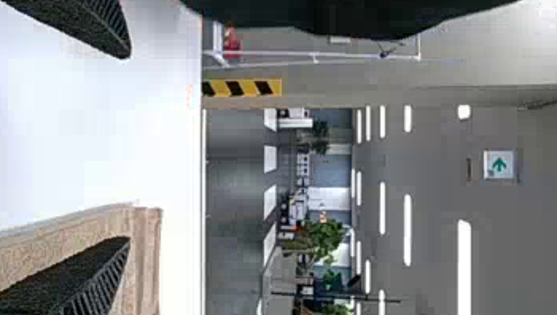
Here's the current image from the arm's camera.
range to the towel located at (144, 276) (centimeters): 41.0
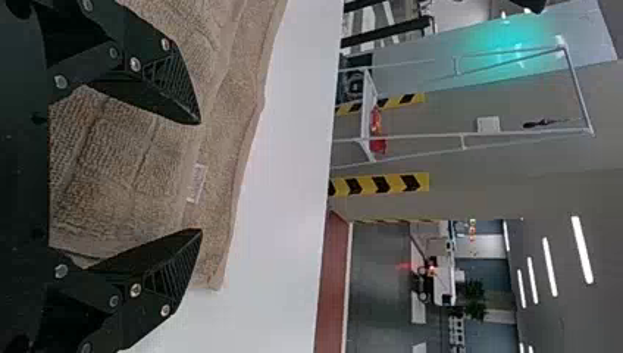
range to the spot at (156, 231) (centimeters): 18.7
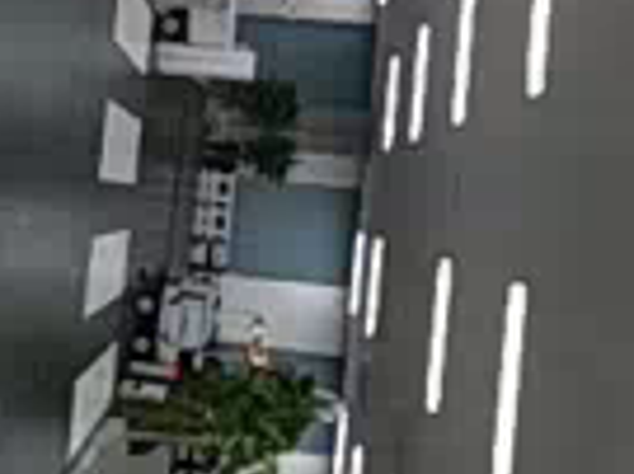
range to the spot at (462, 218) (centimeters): 883.3
